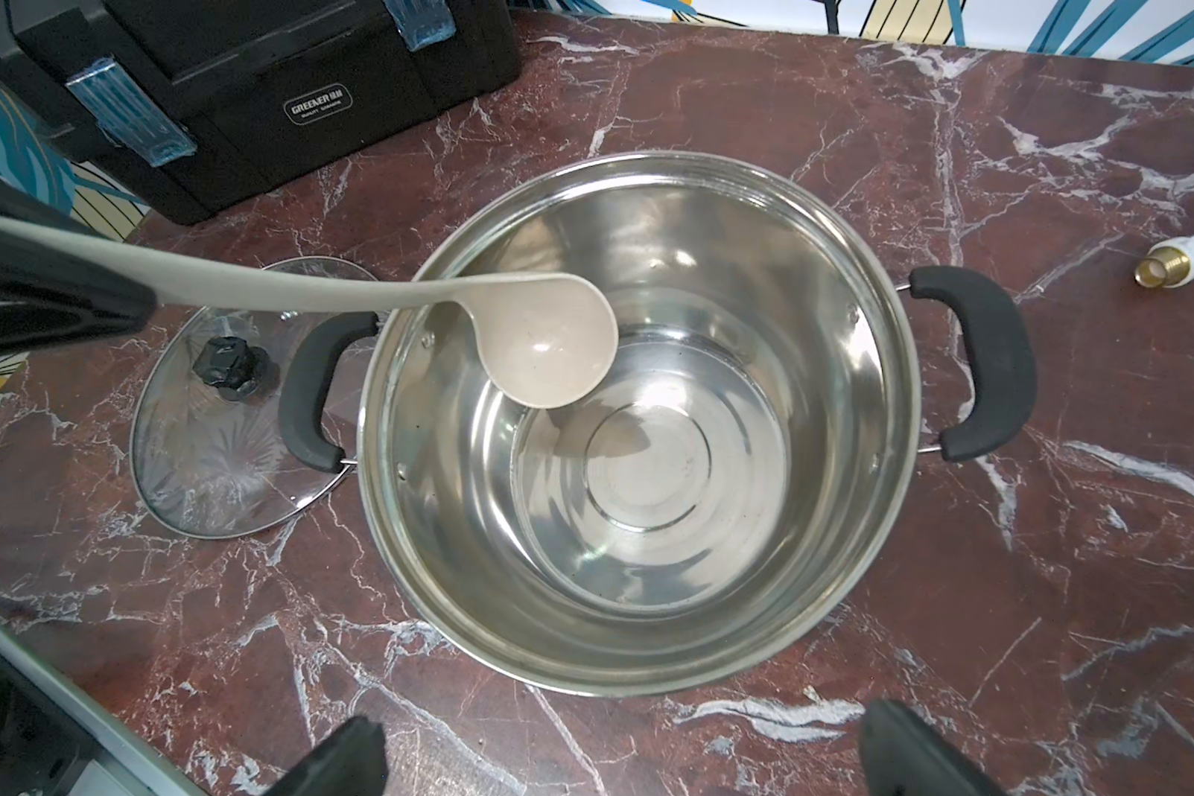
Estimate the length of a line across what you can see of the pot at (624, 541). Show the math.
Actual size ≈ 25.4 cm
Edge pixels: (432, 623), (848, 225)
Size in pixels = √((848 - 432)² + (623 - 225)²) = 576 px
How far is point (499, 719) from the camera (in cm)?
30.1
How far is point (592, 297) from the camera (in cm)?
28.3
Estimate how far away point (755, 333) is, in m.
0.310
